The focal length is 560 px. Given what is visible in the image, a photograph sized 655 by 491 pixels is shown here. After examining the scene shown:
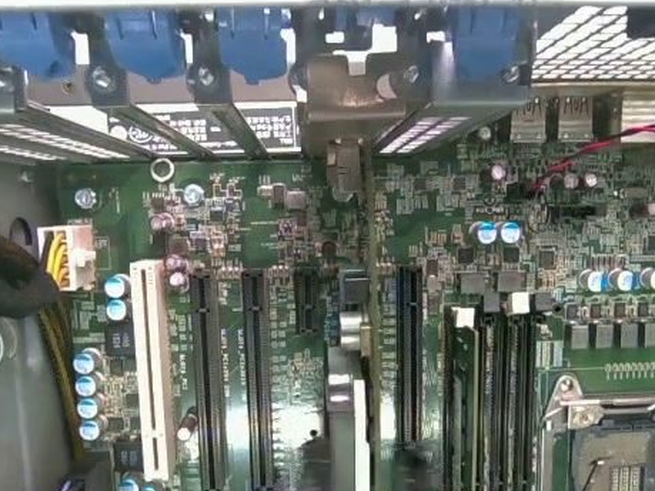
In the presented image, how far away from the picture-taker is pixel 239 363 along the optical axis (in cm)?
22.5

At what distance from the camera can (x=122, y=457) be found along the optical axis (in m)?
0.22

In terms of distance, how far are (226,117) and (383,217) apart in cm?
10.5

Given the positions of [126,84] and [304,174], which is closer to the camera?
[126,84]

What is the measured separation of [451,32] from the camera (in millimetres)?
104

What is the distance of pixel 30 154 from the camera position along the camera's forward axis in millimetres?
182

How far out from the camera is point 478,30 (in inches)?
3.95

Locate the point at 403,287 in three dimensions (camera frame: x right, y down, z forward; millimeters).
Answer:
(30, 17, 223)

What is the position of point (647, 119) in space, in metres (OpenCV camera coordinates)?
(0.113, -0.044, 0.198)

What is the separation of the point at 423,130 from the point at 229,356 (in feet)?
0.41

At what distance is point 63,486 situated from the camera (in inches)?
7.98

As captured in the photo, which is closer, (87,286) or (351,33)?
(351,33)

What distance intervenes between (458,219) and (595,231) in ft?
0.19

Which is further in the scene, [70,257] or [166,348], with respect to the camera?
[166,348]

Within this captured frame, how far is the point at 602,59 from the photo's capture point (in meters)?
0.16

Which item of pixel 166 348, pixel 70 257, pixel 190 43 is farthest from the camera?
pixel 166 348

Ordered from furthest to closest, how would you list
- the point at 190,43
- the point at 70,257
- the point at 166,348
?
the point at 166,348
the point at 70,257
the point at 190,43

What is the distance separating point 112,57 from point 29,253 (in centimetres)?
13.0

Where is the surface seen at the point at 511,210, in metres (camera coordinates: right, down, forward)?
(0.074, -0.014, 0.226)

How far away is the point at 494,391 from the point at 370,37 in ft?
0.54

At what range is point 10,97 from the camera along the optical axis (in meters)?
0.11

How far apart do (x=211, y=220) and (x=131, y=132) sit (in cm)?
7.1

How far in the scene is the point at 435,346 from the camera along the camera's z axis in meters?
0.23
